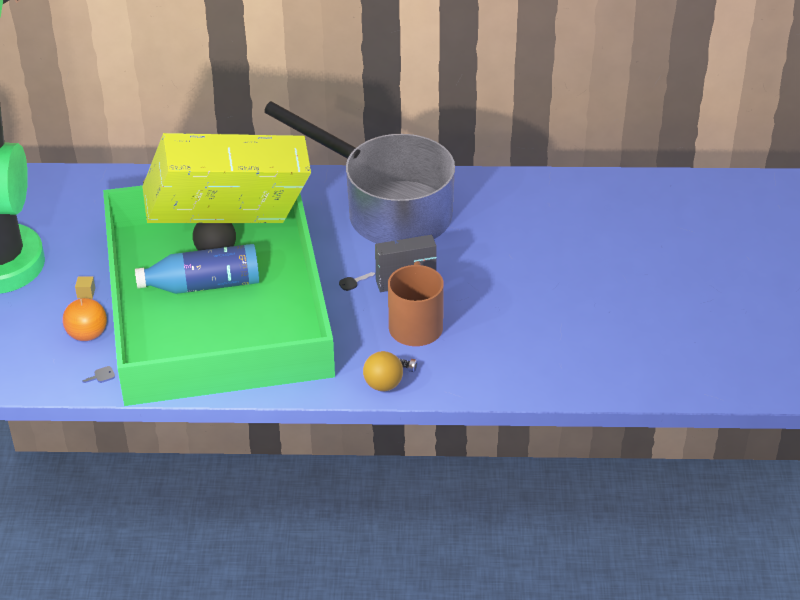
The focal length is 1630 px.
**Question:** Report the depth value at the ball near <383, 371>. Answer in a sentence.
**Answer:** As far as I can tell, the ball near <383, 371> is 2.27 m from the camera.

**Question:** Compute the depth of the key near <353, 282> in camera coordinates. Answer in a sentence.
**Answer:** From where the picture was taken, the key near <353, 282> is about 2.48 m away.

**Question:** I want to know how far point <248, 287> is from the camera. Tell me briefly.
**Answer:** The range from the camera to point <248, 287> is 2.47 m.

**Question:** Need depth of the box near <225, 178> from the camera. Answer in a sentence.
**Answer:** From the lens, the box near <225, 178> is about 2.36 m away.

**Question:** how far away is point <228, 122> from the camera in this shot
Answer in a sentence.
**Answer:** In this image, the depth of point <228, 122> is roughly 2.90 m.

